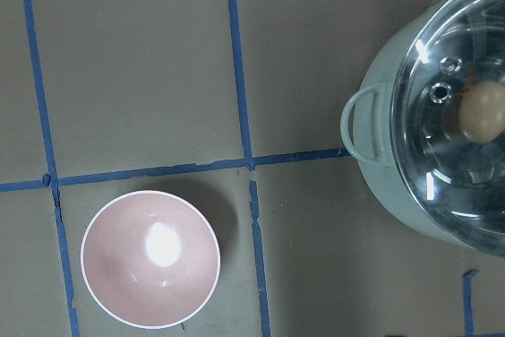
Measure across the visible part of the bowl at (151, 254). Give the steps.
Actual span ≈ 14.9 cm
Edge pixels: (100, 209), (200, 309)
Span in the image = √((200 − 100)² + (309 − 209)²) = 141 px
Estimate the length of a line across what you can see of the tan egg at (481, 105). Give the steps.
Actual span ≈ 5.9 cm
Edge pixels: (481, 82), (481, 142)
Span in the image = 142 − 82 = 60 px
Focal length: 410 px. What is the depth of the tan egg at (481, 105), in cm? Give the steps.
Distance from the camera = focal length × actual span / span in the image = 410 × 5.9 / 60 = 40.3 cm
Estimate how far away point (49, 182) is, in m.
0.507
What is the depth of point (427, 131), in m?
0.422
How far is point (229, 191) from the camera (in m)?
0.493
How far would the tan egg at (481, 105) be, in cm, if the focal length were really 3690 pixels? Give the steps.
Distance from the camera = focal length × actual span / span in the image = 3690 × 5.9 / 60 = 362.9 cm
